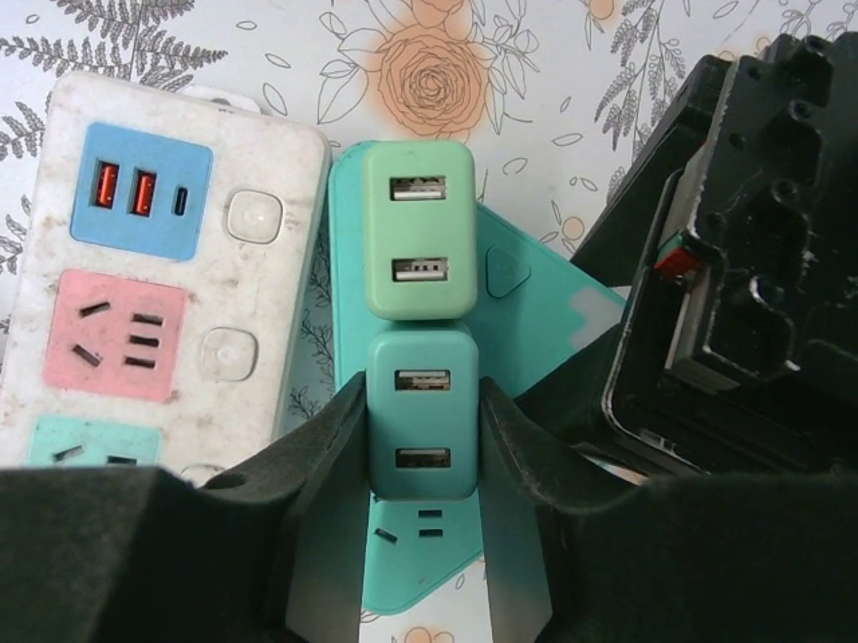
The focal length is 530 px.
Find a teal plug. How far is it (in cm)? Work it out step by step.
Position in the image: (425, 413)
Edges: (422, 326), (422, 500)
Span in the image = 500 − 326 = 174 px
Physical span ≈ 4.0 cm
Depth = focal length × physical span ÷ span in the image = 530 × 4.0 ÷ 174 = 12.2 cm
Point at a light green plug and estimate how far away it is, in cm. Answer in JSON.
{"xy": [417, 228], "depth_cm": 11.8}
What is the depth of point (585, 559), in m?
0.042
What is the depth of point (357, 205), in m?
0.156
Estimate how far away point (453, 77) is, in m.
0.198
